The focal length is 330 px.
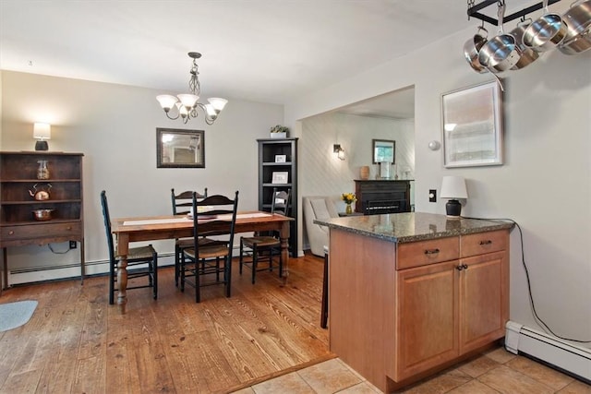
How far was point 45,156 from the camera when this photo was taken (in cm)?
379

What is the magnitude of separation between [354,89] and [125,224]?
9.43 feet

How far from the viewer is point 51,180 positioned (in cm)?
362

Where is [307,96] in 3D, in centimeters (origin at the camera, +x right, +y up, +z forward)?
(18, 144, 466)

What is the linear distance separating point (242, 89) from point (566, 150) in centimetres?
361

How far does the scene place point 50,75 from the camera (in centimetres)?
382

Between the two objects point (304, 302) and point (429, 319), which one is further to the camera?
point (304, 302)

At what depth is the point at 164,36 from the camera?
2.72m

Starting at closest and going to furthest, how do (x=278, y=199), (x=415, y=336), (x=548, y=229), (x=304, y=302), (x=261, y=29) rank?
(x=415, y=336)
(x=548, y=229)
(x=261, y=29)
(x=304, y=302)
(x=278, y=199)

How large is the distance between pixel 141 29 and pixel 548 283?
3488mm

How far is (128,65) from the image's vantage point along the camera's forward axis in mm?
3434

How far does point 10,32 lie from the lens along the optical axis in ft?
8.91

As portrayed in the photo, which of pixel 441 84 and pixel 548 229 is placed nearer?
pixel 548 229

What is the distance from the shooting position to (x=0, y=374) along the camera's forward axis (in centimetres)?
200

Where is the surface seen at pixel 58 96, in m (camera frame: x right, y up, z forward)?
(-2.85, 1.21, 3.91)

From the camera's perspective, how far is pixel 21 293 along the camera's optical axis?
348cm

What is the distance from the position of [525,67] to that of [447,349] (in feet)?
6.25

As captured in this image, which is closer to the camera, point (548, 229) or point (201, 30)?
point (548, 229)

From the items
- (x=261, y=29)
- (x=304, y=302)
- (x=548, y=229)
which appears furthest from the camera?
(x=304, y=302)

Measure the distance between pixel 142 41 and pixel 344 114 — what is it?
3.83 meters

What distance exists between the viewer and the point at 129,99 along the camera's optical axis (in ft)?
14.0

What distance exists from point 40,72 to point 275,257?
3690mm

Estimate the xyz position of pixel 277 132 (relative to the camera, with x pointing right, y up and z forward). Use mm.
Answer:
(-281, 1009, 5074)
